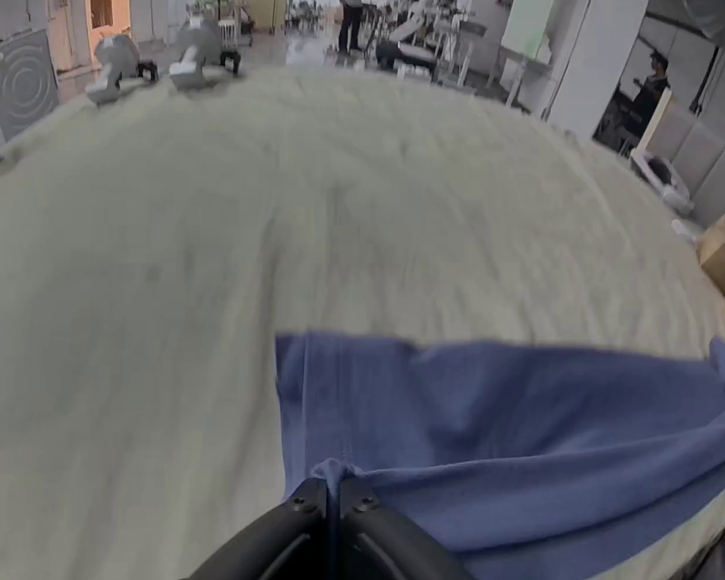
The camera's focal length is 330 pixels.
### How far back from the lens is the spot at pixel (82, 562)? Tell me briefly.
90 mm from the camera.

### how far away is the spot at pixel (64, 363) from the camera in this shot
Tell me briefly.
About 166 mm from the camera.

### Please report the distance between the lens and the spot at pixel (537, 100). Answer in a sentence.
I'd say 3210 mm.

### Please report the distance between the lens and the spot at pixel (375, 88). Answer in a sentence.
The depth is 755 mm.

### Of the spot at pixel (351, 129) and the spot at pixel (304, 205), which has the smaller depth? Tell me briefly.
Going with the spot at pixel (304, 205).

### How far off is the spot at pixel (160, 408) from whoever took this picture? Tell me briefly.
165 mm from the camera.

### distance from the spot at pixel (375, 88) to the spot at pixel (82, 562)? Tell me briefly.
~952 mm

